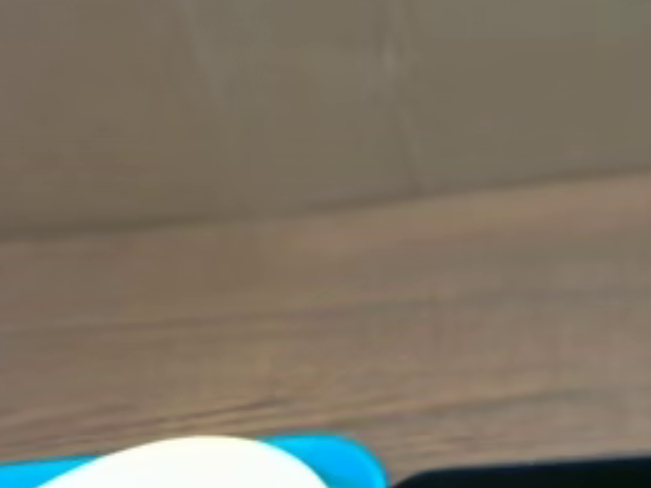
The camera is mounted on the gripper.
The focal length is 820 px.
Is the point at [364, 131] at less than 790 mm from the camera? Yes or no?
yes
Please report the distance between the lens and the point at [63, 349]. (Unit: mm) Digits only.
569
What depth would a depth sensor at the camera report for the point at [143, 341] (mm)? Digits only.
549
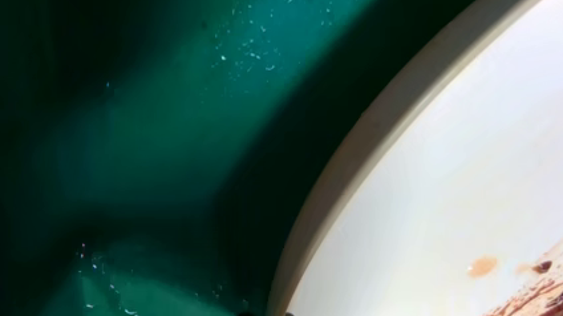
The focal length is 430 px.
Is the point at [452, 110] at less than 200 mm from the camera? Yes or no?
yes
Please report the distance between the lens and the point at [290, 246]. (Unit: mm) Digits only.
86
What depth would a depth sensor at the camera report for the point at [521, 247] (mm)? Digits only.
108
